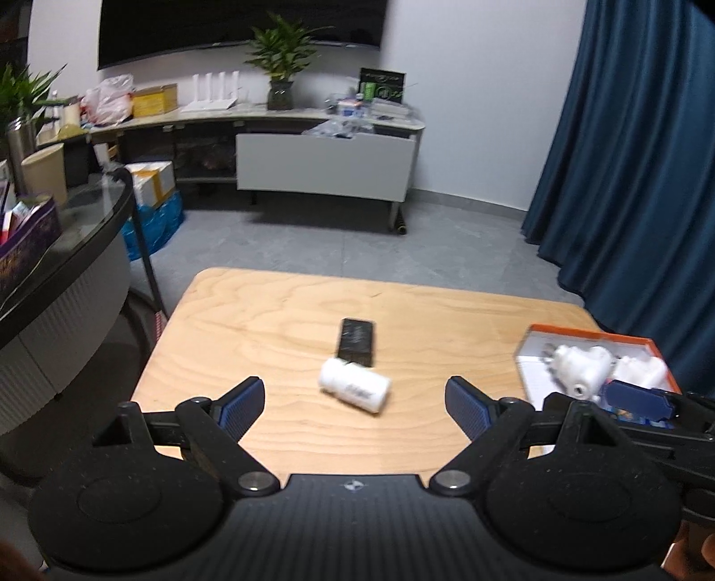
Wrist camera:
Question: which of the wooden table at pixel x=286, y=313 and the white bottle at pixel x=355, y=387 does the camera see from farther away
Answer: the wooden table

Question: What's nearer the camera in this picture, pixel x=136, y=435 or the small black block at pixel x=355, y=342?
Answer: pixel x=136, y=435

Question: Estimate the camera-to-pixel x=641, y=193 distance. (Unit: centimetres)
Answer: 80.7 cm

